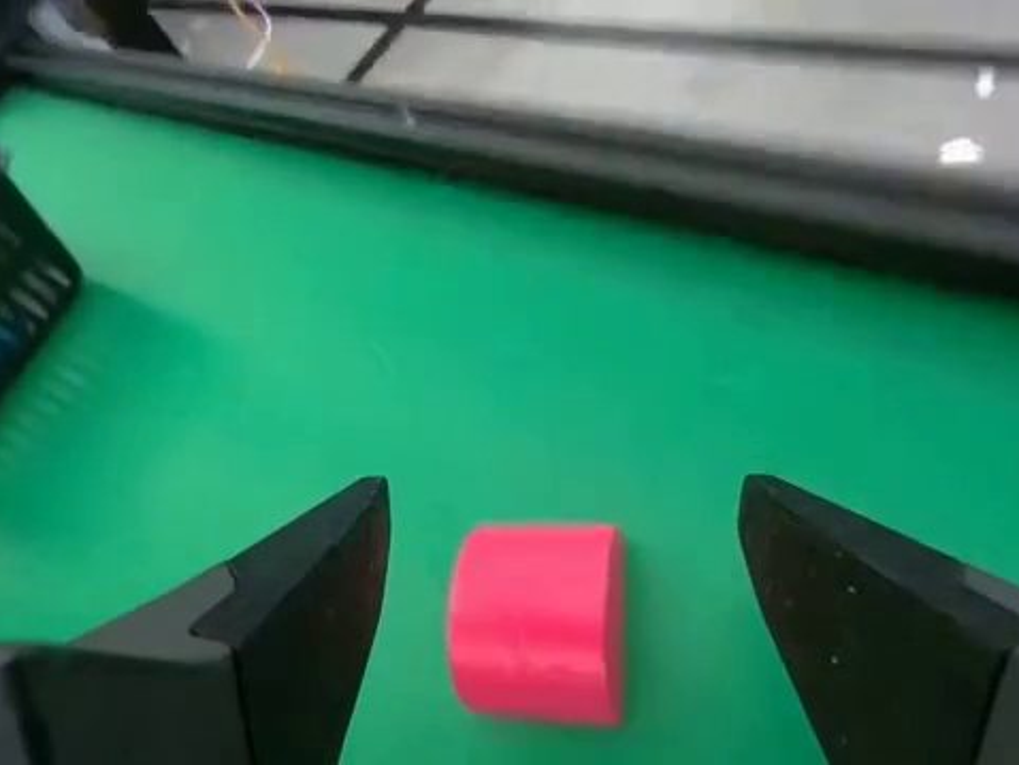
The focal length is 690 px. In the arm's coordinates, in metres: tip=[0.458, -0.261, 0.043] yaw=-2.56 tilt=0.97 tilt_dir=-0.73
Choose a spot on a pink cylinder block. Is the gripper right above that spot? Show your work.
Pink cylinder block: pixel (536, 619)
Going straight down, the gripper lands at: (601, 555)
Offset right in the image: about -0.013 m
Offset up in the image: about -0.011 m
Image right, in the arm's axes = (cos(yaw), sin(yaw)) = (cos(-2.56), sin(-2.56)) = (-0.836, -0.549)
Image up, in the arm's axes = (-sin(yaw), cos(yaw)) = (0.549, -0.836)
Move = offset right * image right + offset up * image up = -0.013 * (-0.836, -0.549) + (-0.011) * (0.549, -0.836) = (0.005, 0.016) m
Goal = tip + move = (0.458, -0.261) + (0.005, 0.016) = (0.463, -0.245) m
Length of the move = sqrt(0.005^2 + 0.016^2) = 0.017 m
Lined up (within 0.02 m)? 0.017 < 0.02, so yes
